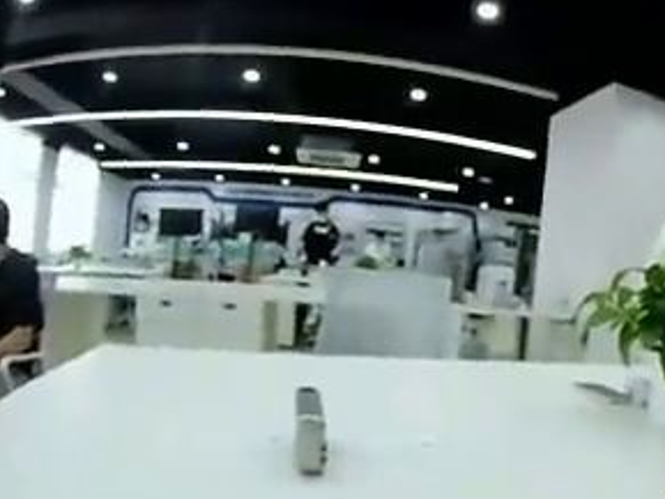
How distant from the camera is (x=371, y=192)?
17.194 ft

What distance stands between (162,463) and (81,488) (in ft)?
0.358

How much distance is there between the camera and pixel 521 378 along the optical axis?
3.232 feet

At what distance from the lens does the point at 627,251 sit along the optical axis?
8.671 feet

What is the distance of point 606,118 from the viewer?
9.305ft

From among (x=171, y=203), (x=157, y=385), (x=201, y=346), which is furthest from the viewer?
(x=171, y=203)

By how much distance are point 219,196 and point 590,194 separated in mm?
3997

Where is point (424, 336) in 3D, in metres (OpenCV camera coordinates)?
(0.333, 0.319, 1.722)

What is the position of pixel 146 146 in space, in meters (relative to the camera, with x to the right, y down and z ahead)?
(-2.379, -1.322, 5.673)

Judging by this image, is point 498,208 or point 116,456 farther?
point 498,208

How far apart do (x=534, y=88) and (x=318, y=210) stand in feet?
8.615

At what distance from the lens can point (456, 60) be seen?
11.158 ft

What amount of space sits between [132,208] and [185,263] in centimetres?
115.4

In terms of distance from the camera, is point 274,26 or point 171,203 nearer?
point 274,26

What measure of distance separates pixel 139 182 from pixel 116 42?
2641 mm

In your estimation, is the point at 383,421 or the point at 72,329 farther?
the point at 72,329

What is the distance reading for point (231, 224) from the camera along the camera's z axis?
17.720 feet

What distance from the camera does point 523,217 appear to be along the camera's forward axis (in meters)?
4.938

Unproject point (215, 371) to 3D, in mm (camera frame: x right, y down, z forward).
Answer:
(-240, 227, 923)

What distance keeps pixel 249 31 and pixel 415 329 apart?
8.844 feet

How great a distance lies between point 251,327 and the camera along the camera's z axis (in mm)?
2633

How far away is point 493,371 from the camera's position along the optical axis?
1040 millimetres

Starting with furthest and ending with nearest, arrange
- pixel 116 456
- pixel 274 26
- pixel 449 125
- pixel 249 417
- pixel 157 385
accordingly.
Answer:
1. pixel 449 125
2. pixel 274 26
3. pixel 157 385
4. pixel 249 417
5. pixel 116 456
